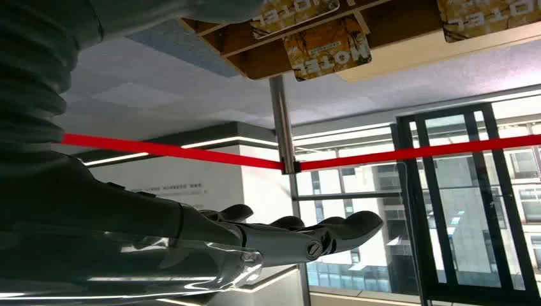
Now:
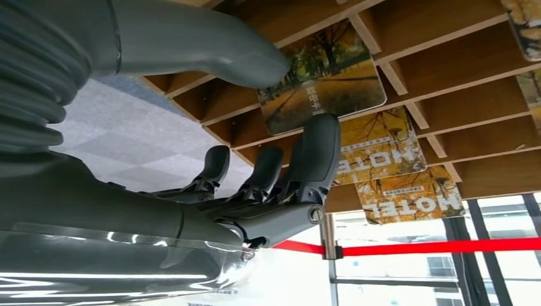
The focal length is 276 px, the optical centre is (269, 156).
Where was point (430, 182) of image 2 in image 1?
[345, 36]
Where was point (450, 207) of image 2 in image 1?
[360, 57]
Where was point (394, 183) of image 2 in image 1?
[317, 43]
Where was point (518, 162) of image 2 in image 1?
[415, 13]
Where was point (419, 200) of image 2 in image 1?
[337, 54]
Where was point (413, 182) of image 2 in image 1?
[332, 38]
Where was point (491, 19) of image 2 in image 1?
out of view
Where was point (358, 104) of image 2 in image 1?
out of view
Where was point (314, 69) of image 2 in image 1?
out of view
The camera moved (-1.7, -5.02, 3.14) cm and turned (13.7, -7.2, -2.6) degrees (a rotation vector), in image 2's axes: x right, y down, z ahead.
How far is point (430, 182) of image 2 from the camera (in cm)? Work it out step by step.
In image 1: (345, 36)
Lens distortion: small
Corrected for the turn = (345, 36) rotated by (-13.7, 7.2, 2.6) degrees = (381, 109)
Disparity in y = 109 - 182 = -73 px
Pixels from centre = 109 - 156 = -47 px
Depth = (focal length * move down - pixels from centre * move ahead) / disparity = (276 * (-5.02) - (-47) * 3.14) / (-73) = (-1385.52 - (-147.58)) / (-73) = -1237.94 / (-73) = 17.0 cm
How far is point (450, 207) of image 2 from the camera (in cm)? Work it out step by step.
In image 1: (360, 57)
Lens distortion: small
Corrected for the turn = (360, 57) rotated by (-13.7, 7.2, 2.6) degrees = (397, 129)
Disparity in y = 129 - 207 = -78 px
Pixels from centre = 129 - 156 = -27 px
Depth = (focal length * move down - pixels from centre * move ahead) / disparity = (276 * (-5.02) - (-27) * 3.14) / (-78) = (-1385.52 - (-84.78)) / (-78) = -1300.74 / (-78) = 16.7 cm
